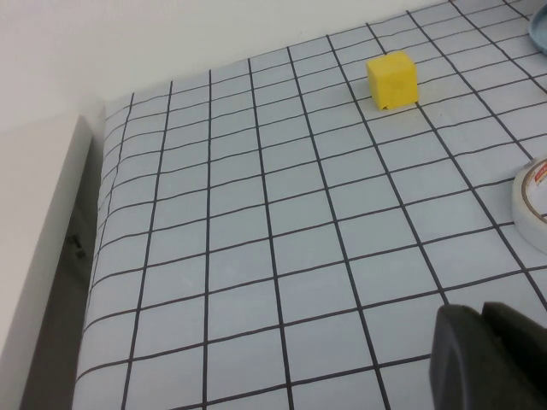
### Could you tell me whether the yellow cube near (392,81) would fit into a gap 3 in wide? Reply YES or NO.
YES

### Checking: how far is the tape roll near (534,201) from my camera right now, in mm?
339

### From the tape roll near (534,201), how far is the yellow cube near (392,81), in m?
0.165

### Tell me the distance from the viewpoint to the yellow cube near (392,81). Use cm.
44.8

